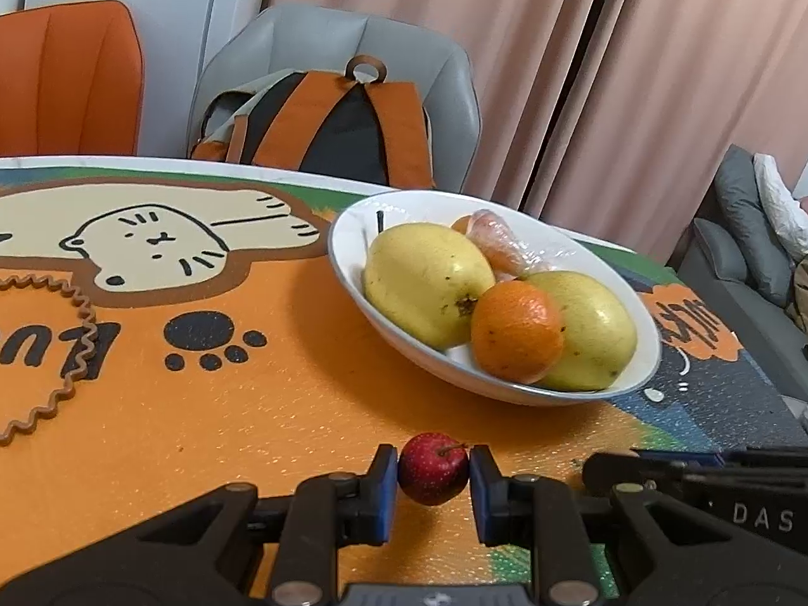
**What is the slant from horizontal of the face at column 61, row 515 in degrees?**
0 deg

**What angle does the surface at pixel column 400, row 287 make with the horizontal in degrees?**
66 deg

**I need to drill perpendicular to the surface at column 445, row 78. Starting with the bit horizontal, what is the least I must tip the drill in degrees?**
36 deg

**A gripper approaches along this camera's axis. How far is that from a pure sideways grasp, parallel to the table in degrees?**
33 deg

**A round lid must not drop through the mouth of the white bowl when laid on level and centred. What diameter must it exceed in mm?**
193 millimetres

